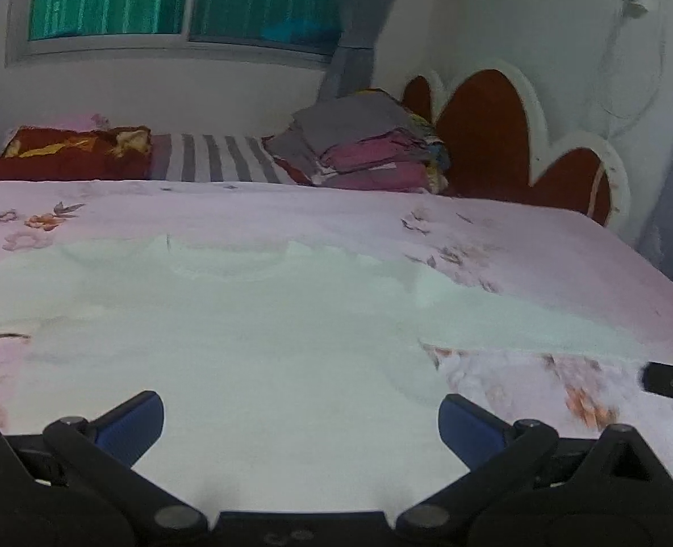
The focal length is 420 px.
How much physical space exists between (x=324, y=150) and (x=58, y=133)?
3.310 ft

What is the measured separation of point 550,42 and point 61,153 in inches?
66.38

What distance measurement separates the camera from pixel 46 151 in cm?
110.4

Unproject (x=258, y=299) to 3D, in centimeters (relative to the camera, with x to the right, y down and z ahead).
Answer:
(-7.7, 2.5, 40.9)

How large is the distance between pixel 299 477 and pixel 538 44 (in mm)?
1599

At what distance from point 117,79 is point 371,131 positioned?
3.731ft

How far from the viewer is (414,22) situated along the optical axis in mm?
1843

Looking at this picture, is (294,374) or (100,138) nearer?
(294,374)

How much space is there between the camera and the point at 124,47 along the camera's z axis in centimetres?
150.8

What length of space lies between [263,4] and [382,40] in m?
0.60

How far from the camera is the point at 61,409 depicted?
24.4cm

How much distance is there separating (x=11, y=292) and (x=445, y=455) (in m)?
0.42

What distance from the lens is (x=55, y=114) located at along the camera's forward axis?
4.903 ft

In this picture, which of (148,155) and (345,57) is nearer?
(148,155)

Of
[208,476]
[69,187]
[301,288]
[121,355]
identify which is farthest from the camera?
[69,187]

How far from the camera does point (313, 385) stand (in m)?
0.33

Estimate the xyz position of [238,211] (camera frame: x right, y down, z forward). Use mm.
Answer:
(-134, -87, 566)

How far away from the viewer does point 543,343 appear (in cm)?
45.4

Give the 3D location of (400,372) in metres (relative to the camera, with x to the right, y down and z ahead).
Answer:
(0.057, 0.086, 0.364)

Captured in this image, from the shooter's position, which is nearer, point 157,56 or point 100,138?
point 100,138

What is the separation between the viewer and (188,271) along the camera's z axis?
42.3cm

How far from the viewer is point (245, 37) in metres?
1.71

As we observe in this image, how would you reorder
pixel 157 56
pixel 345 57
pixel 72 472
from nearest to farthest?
pixel 72 472 < pixel 157 56 < pixel 345 57
